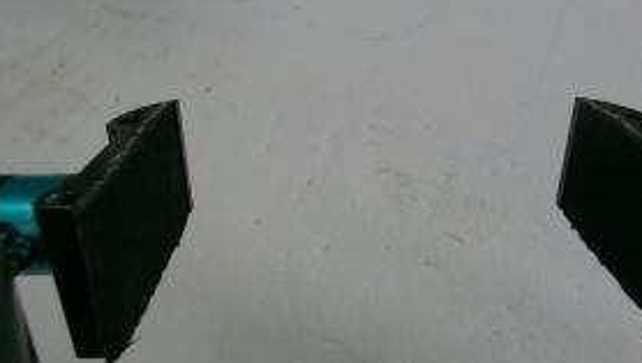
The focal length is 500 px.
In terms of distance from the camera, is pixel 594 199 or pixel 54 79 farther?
pixel 54 79

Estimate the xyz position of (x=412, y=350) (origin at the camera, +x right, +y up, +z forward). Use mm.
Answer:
(29, -54, 162)

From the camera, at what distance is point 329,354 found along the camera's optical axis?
0.530 feet

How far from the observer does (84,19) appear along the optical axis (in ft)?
0.975

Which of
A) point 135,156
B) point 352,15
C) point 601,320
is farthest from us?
point 352,15

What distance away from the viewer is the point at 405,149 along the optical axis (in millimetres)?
220

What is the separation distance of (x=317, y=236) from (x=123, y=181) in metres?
0.115

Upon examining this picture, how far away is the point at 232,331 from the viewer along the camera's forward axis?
0.551ft

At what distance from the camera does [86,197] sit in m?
0.072

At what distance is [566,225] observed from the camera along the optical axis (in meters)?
0.191

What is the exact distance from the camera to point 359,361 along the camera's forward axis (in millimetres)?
160

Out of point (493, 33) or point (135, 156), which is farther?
point (493, 33)

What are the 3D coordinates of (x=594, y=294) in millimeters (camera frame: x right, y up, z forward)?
(94, -39, 172)

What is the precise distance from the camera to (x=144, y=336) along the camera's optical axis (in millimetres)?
168

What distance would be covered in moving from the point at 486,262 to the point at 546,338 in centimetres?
3.2

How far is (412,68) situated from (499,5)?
86 millimetres

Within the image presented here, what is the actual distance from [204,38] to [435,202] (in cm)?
16.4

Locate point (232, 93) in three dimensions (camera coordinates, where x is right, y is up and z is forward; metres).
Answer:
(-0.044, 0.044, 0.247)

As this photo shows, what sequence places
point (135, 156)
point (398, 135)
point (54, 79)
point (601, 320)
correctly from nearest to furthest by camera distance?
point (135, 156) → point (601, 320) → point (398, 135) → point (54, 79)

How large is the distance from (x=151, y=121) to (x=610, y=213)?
0.087 metres

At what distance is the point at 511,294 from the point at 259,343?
8.7 centimetres

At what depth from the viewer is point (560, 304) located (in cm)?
17.0

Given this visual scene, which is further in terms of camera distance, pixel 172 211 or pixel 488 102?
pixel 488 102
